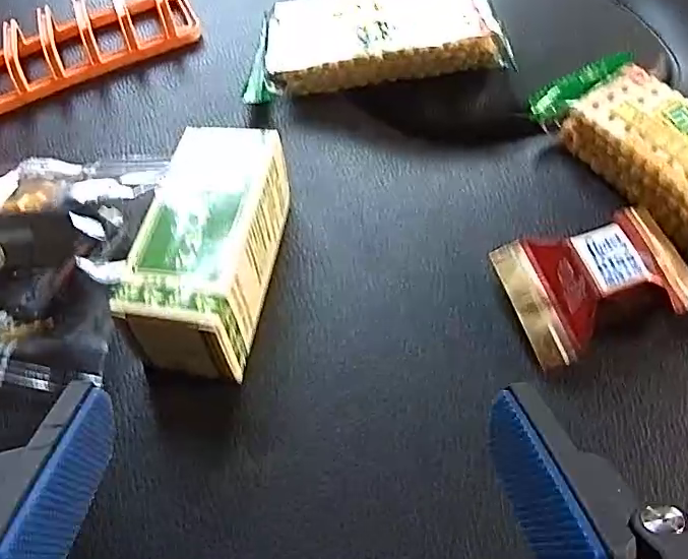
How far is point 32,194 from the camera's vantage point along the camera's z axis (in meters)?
0.214

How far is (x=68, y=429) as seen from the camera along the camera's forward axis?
0.323 ft

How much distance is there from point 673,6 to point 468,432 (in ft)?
0.889

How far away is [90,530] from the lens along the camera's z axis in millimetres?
152

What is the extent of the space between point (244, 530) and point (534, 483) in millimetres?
89

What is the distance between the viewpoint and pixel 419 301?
0.628 feet

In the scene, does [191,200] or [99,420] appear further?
[191,200]

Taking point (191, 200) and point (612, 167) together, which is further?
point (612, 167)

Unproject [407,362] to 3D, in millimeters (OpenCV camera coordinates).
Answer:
(18, 24, 179)

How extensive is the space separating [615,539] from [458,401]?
0.099 m

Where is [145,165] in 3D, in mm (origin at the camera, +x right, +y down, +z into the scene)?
(-75, -43, 226)

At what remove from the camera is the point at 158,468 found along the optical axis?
16.3 centimetres

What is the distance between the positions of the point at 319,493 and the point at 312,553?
16 mm

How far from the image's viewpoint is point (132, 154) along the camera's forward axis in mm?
231

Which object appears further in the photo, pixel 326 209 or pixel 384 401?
pixel 326 209

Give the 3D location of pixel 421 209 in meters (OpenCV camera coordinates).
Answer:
(0.026, -0.023, 0.212)

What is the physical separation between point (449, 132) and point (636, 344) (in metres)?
0.107

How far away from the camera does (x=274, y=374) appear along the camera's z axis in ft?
0.586

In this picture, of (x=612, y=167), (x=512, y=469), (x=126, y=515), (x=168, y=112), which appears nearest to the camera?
(x=512, y=469)

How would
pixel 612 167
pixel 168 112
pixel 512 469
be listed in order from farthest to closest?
1. pixel 168 112
2. pixel 612 167
3. pixel 512 469

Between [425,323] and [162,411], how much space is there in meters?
0.081

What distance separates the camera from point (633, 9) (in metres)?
0.286

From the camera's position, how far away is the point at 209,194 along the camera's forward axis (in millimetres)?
175
